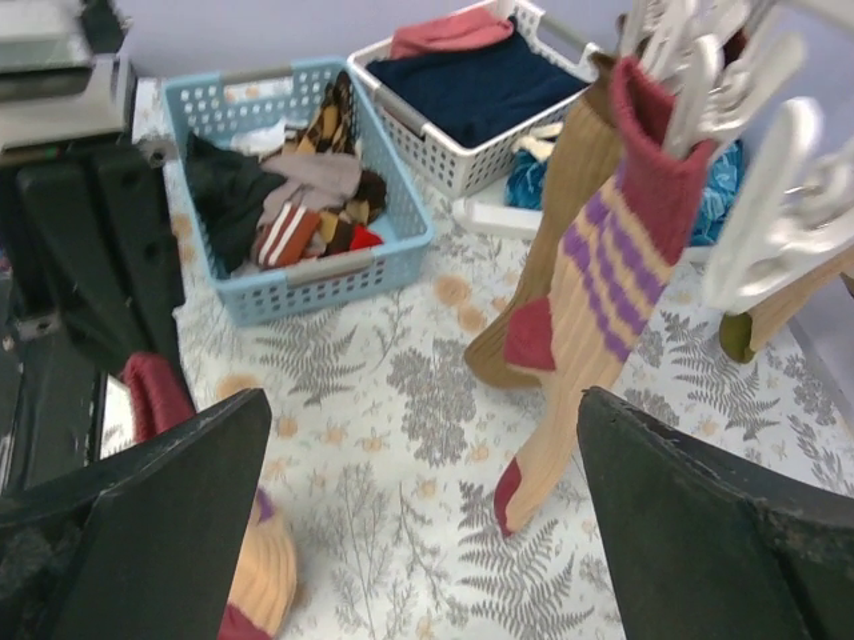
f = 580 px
In the image, the argyle sock at [625, 239] is, relative to the blue basket at [263, 296], on the right.
Measured against the blue basket at [263, 296], the tan sock at [586, 152] falls to the right in the image.
The vertical direction in the picture that takes the tan sock at [586, 152] to the blue basket at [263, 296] is down.
Against the blue basket at [263, 296], in depth from the camera, the argyle sock at [625, 239] is closer.
versus the blue basket at [263, 296], the tan sock at [586, 152] in camera depth: closer
